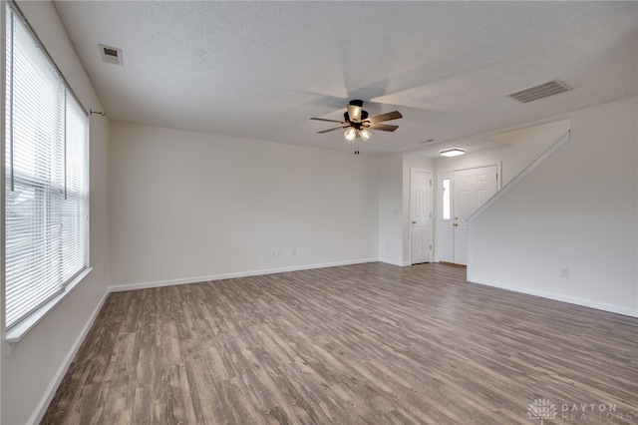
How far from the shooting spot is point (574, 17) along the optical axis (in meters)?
2.05

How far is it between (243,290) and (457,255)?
16.0ft

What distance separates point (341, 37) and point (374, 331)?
2762 mm

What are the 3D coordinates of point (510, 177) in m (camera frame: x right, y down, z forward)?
(3.82, -0.70, 5.76)

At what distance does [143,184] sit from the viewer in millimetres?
4629

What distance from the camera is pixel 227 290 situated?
4535 mm

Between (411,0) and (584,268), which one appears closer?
(411,0)

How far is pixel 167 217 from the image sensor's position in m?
4.80

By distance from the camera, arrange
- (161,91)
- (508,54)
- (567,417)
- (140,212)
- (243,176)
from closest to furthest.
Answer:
(567,417)
(508,54)
(161,91)
(140,212)
(243,176)

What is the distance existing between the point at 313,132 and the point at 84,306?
384 cm

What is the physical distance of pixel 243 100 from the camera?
358 cm

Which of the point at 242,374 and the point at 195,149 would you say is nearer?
the point at 242,374

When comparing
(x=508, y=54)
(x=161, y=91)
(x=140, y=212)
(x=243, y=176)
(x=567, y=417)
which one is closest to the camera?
(x=567, y=417)

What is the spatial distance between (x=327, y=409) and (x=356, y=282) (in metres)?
3.30

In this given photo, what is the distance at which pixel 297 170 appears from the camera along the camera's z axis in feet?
19.8

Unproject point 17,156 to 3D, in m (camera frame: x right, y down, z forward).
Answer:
(-1.64, -0.31, 1.57)

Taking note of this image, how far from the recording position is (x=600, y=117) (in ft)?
12.0

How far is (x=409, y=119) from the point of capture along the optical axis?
4.22 m

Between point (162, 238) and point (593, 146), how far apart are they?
249 inches

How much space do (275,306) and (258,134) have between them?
2.99 meters

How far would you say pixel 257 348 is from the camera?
2.66m

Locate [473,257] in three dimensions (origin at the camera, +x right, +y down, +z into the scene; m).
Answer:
(2.73, 0.81, 5.14)

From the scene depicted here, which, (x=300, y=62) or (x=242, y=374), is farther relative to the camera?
(x=300, y=62)
